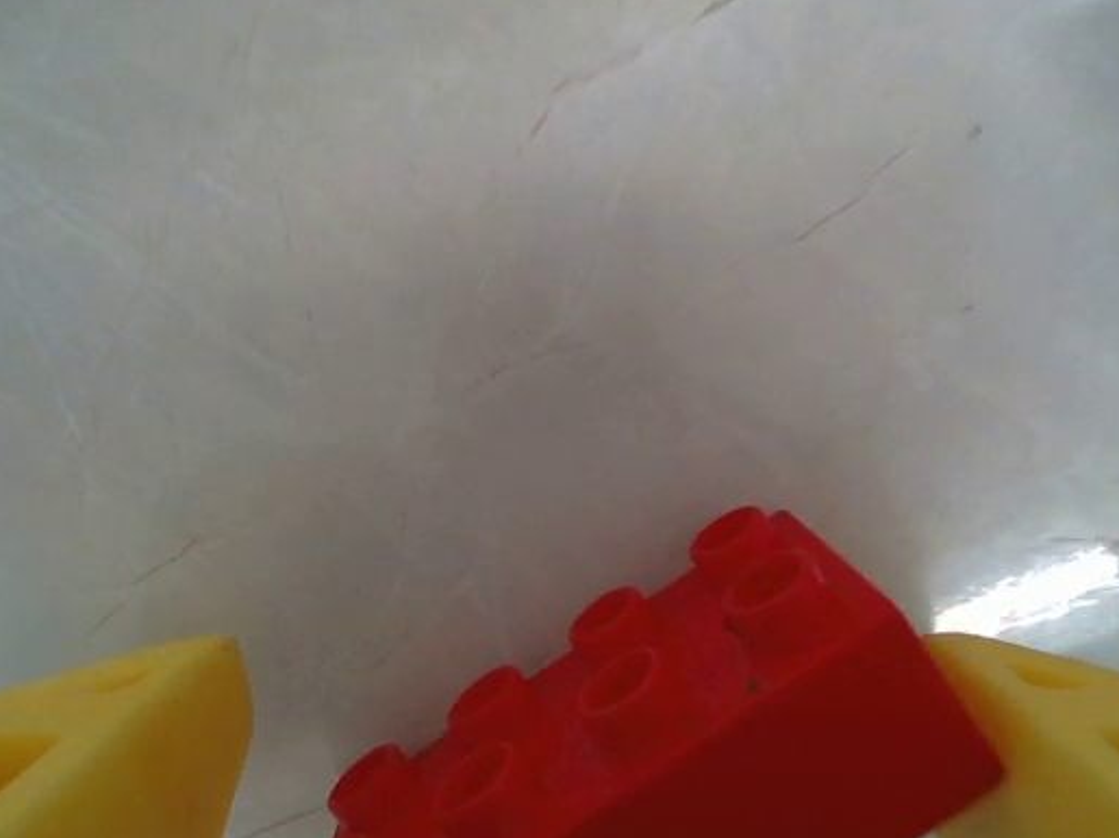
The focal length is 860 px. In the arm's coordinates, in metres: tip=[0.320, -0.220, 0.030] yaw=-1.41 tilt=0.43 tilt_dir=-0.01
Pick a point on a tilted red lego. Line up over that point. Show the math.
Tilted red lego: at (670, 726)
Going straight down, the gripper lands at: (577, 681)
Offset right in the picture ≈ 0.006 m
Offset up in the picture ≈ 0.005 m, ignoring height (the point only appears below the landing spot because of the viewpoint)
Picture right, in the arm's axes = (cos(yaw), sin(yaw)) = (cos(-1.41), sin(-1.41)) = (0.160, -0.987)
Picture up, in the arm's axes = (-sin(yaw), cos(yaw)) = (0.987, 0.160)
Move = offset right × picture right + offset up × picture up = 0.006 × (0.160, -0.987) + 0.005 × (0.987, 0.160) = (0.006, -0.005) m
New position = tip + move = (0.320, -0.220) + (0.006, -0.005) = (0.326, -0.225) m
Distance to move = √(0.006² + (-0.005)²) = 0.008 m
Lined up to begin with (within 0.02 m)? 0.008 < 0.02, so yes
